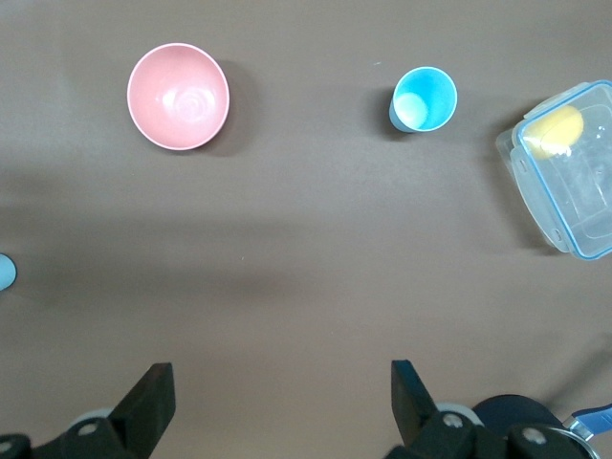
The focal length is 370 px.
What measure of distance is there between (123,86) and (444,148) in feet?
1.542

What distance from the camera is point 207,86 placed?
51.5 cm

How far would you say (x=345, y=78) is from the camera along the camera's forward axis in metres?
0.520

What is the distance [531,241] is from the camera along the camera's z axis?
1.785 feet

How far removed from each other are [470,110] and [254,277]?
1.301ft

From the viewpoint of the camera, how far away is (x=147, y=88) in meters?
0.498

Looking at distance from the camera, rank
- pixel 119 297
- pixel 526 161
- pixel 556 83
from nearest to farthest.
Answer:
1. pixel 526 161
2. pixel 556 83
3. pixel 119 297

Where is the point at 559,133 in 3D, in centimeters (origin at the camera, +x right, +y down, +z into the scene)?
(32.0, -12.4, 46.6)

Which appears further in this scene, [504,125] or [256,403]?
[256,403]

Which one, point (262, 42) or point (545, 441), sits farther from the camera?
point (262, 42)

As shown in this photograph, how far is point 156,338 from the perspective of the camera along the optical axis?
0.581 metres

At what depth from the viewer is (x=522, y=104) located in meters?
0.518

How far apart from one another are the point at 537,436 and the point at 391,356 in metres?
0.507

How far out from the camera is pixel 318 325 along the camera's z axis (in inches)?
22.45

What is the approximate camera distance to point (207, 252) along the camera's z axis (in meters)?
0.559

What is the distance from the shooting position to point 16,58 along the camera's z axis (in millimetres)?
529

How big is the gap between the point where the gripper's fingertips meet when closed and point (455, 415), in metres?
0.079

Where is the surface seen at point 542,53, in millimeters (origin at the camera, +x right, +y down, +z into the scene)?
(325, -247, 508)

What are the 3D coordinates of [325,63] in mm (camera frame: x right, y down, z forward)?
(24, -235, 518)

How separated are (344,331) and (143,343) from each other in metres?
0.318

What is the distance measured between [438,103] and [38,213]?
1.983ft

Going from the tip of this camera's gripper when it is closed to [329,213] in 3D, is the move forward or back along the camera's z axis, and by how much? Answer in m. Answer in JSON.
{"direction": "forward", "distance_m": 0.382}

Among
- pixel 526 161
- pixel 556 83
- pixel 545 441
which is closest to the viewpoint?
pixel 545 441

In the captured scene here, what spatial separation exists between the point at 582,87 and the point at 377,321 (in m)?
0.411

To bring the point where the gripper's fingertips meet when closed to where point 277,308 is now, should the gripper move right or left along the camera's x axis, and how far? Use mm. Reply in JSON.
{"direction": "left", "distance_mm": 36}

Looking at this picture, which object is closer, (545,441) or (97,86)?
(545,441)

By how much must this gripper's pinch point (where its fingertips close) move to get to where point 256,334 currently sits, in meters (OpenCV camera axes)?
(-0.069, 0.101, 0.411)
